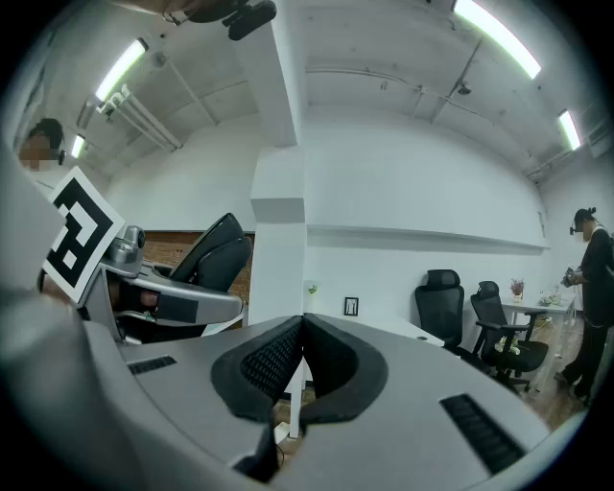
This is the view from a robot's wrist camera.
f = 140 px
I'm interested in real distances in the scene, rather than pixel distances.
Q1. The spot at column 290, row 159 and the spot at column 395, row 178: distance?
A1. 939 millimetres.

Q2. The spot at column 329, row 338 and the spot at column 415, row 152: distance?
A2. 1868 millimetres.

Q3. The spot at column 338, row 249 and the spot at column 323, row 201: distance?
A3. 422 millimetres.

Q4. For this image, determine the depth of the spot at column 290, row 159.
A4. 1047 millimetres.

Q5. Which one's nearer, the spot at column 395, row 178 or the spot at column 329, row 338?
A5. The spot at column 329, row 338.

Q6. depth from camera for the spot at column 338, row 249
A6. 1226 millimetres.

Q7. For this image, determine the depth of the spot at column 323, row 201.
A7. 1138 millimetres.

